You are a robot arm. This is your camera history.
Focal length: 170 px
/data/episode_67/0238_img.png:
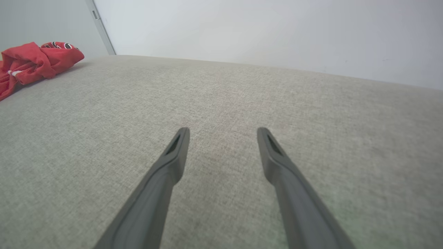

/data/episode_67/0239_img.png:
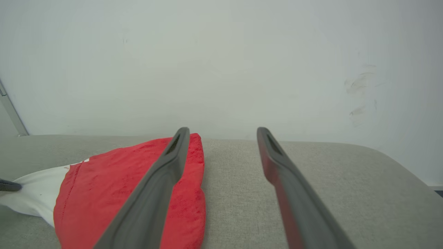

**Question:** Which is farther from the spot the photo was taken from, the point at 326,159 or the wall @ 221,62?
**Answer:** The wall @ 221,62.

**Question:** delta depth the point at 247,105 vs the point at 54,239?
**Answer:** 37.3 cm.

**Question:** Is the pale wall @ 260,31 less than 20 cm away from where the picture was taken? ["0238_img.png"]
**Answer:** No.

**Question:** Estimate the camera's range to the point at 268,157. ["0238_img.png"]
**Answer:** 8.0 cm.

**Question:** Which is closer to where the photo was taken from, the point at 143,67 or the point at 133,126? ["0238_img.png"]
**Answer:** The point at 133,126.

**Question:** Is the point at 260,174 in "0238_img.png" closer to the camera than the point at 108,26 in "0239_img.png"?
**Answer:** Yes.

